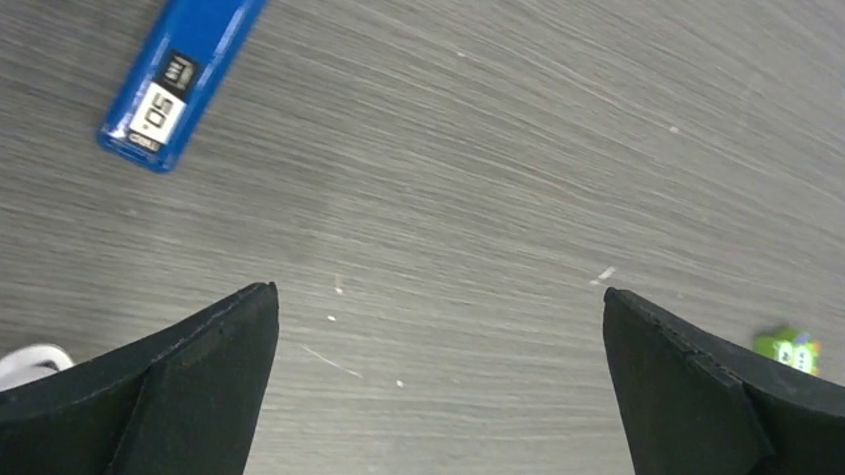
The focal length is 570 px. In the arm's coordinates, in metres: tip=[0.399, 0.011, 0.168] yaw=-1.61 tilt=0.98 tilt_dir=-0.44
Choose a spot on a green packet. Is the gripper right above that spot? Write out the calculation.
Green packet: pixel (788, 347)
Spot straight below the gripper: (287, 261)
Offset right in the image ≈ 0.414 m
Offset up in the image ≈ -0.086 m
Image right, in the arm's axes = (cos(yaw), sin(yaw)) = (cos(-1.61), sin(-1.61)) = (-0.039, -0.999)
Image up, in the arm's axes = (-sin(yaw), cos(yaw)) = (0.999, -0.039)
Move = offset right · image right + offset up · image up = 0.414 · (-0.039, -0.999) + (-0.086) · (0.999, -0.039) = (-0.102, -0.410) m
Target = tip + move = (0.399, 0.011) + (-0.102, -0.410) = (0.297, -0.399) m
Distance to move = √((-0.102)² + (-0.410)²) = 0.422 m
Lined up (within 0.02 m)? 0.422 ≥ 0.02, so no
